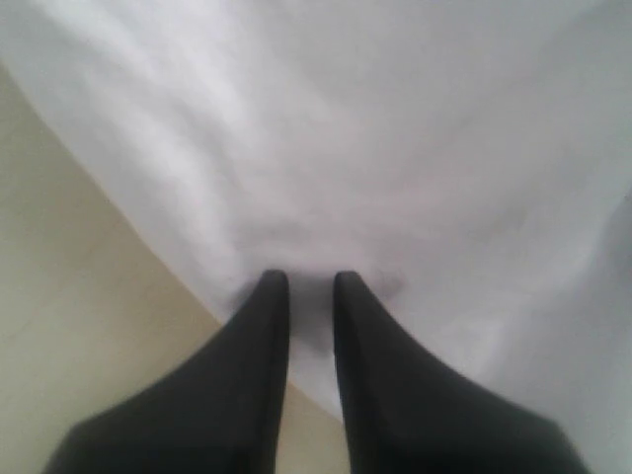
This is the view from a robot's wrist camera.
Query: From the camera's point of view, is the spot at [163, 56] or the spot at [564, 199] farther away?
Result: the spot at [564, 199]
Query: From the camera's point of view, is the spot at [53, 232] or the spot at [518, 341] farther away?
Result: the spot at [518, 341]
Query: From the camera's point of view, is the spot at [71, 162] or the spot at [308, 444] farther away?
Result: the spot at [308, 444]
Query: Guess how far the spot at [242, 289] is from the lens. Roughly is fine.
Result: approx. 0.13 m
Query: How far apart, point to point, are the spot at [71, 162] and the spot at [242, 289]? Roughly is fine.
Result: approx. 0.05 m
